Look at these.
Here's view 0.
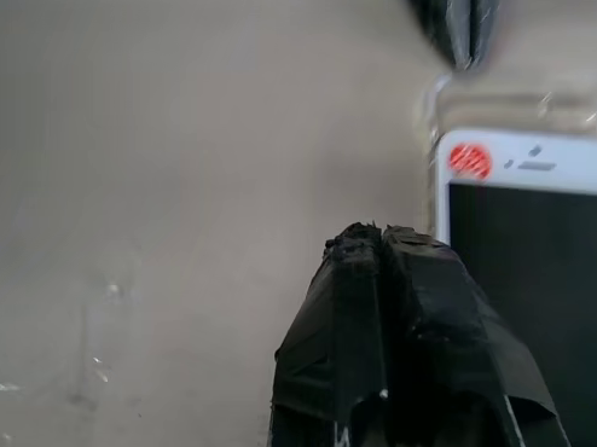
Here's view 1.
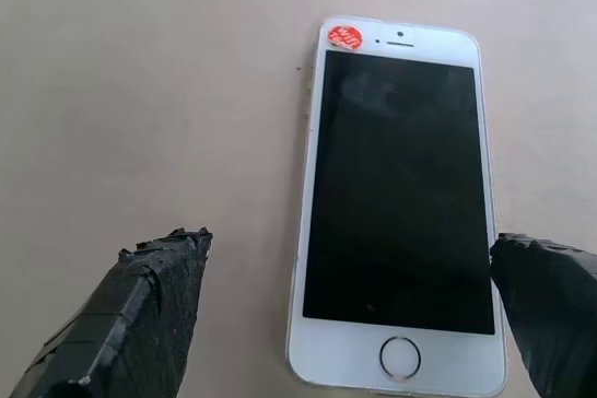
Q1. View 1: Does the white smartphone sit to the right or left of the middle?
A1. right

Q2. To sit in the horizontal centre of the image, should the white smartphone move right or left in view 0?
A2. left

